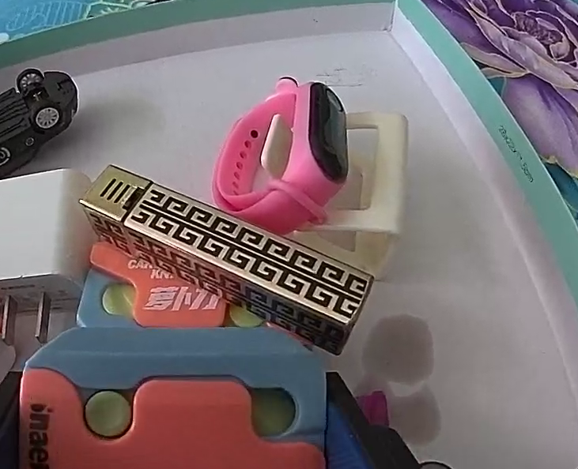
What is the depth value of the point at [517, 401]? 0.14 m
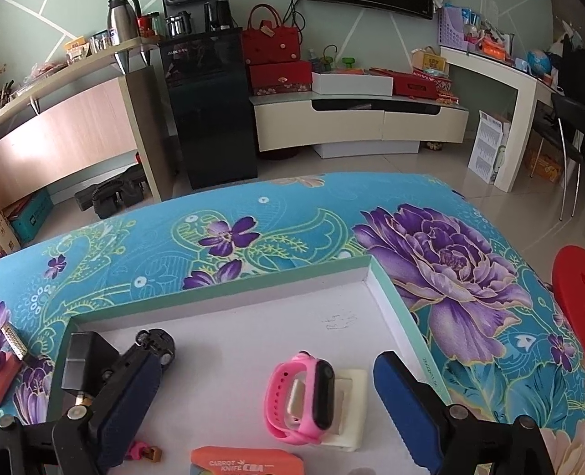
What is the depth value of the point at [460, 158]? 1.59 m
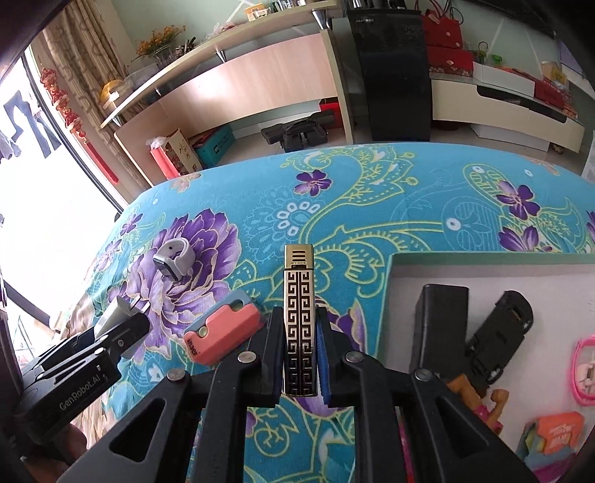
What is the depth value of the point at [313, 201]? 0.24 m
